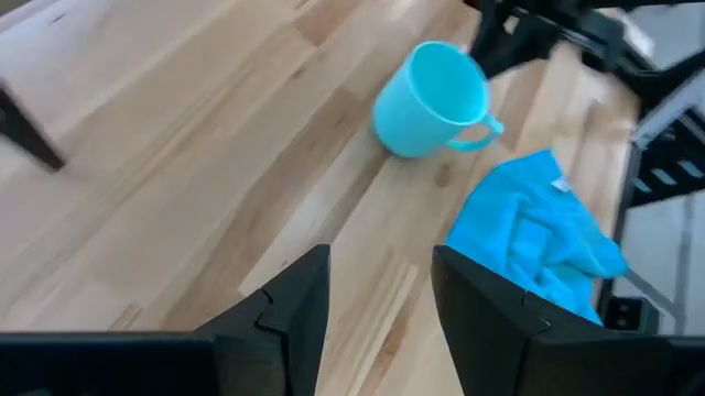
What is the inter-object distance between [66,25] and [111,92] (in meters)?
0.068

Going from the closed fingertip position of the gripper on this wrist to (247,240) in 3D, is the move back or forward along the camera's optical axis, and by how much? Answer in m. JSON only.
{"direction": "forward", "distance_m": 0.188}

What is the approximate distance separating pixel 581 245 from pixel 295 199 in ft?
1.050

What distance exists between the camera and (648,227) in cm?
199.8

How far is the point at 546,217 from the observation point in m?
0.408

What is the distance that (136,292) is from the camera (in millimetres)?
257

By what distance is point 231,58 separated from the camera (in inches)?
13.47

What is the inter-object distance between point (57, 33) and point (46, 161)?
4.55 inches

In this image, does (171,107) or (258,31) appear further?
(258,31)

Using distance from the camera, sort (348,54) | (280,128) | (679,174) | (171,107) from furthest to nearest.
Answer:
(679,174) → (348,54) → (280,128) → (171,107)

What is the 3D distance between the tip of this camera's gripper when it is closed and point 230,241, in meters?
0.215

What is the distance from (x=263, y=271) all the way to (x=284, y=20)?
0.872 ft

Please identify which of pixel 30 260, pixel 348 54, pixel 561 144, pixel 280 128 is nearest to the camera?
pixel 30 260

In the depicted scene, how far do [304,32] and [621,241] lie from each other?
19.58 inches

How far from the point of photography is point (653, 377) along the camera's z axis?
1.47 inches

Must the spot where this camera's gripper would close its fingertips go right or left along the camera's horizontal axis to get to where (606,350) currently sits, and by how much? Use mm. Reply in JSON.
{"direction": "right", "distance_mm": 21}

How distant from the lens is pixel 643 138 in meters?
0.579

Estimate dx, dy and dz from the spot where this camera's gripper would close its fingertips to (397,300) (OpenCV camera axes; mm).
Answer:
(29, 74, 224)

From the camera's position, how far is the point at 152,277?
0.263m

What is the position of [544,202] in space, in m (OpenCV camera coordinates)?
(0.225, 0.002, 0.421)

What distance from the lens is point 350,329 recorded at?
308 millimetres

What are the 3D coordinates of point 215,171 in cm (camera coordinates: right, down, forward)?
(-11.9, -2.6, 30.5)

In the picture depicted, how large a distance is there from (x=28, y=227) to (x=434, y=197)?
1.127 ft

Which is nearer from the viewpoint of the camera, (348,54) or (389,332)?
(389,332)

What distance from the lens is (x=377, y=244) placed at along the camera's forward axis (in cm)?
34.3

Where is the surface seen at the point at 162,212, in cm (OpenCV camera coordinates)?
(-15.1, 0.9, 27.9)

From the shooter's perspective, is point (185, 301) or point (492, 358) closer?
point (492, 358)
